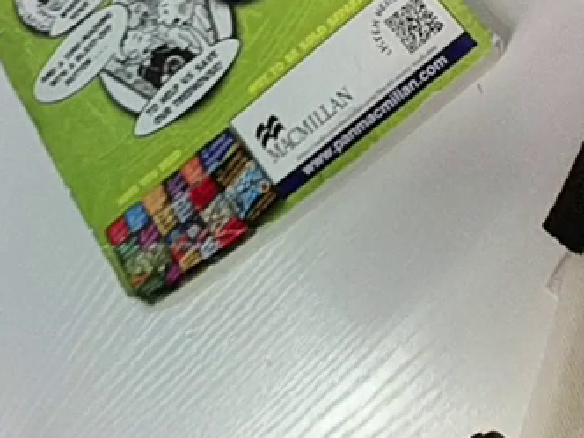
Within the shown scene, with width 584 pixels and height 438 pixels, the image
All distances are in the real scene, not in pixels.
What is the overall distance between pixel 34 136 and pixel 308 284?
12.9cm

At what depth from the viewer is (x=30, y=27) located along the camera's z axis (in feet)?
0.64

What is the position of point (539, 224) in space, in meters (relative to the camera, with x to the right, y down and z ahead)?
(0.073, 0.002, 0.169)

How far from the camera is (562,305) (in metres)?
0.17

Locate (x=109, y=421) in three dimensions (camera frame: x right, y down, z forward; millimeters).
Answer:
(-70, 82, 225)

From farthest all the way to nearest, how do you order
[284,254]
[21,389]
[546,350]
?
[21,389], [284,254], [546,350]

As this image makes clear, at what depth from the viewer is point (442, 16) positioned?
0.15m

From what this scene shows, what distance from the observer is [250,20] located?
16.9 centimetres

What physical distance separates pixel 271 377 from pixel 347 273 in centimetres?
4.5

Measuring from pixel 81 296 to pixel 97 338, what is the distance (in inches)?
0.70

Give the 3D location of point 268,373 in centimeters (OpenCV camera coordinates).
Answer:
(-0.7, 5.2, 20.1)

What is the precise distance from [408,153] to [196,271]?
0.07 m

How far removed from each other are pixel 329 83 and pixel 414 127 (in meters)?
0.03

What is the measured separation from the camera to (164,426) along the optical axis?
0.709 ft

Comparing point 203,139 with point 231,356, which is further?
point 231,356

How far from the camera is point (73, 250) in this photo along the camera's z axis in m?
0.23

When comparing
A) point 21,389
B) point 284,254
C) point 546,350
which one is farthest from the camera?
point 21,389

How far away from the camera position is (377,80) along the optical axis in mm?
159

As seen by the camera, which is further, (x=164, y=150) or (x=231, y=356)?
(x=231, y=356)

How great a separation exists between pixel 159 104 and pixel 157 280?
0.05 metres

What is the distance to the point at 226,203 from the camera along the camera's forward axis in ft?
0.57

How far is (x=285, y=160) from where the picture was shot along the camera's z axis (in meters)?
0.17
